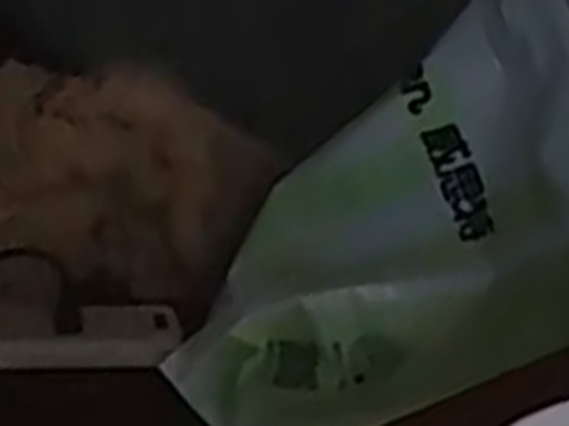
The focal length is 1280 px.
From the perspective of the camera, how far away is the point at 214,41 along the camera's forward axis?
1.560m

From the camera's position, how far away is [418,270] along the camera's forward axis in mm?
895

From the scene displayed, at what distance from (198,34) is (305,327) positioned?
2.461 feet

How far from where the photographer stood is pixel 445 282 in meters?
0.857

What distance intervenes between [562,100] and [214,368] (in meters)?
0.296

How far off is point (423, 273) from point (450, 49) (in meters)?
0.154

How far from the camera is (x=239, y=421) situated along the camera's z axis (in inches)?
35.75

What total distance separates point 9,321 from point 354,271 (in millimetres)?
249

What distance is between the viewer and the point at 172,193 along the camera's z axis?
0.982 metres

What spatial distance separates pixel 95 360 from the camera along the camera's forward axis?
35.99 inches

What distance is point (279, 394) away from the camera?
0.878 m

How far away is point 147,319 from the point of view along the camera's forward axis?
93.7 centimetres

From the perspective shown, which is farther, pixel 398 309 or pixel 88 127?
pixel 88 127

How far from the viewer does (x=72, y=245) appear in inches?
38.64

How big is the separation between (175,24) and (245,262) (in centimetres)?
66.7

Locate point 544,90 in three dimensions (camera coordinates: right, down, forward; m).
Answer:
(0.165, -0.078, 0.829)

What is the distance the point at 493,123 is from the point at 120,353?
1.002 feet

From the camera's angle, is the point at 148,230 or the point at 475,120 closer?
the point at 475,120

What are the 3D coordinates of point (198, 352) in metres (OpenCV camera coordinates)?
(-0.060, 0.098, 0.899)

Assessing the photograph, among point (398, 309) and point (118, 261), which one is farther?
point (118, 261)

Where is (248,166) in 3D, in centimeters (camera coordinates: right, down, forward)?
(-2.8, -3.6, 99.7)
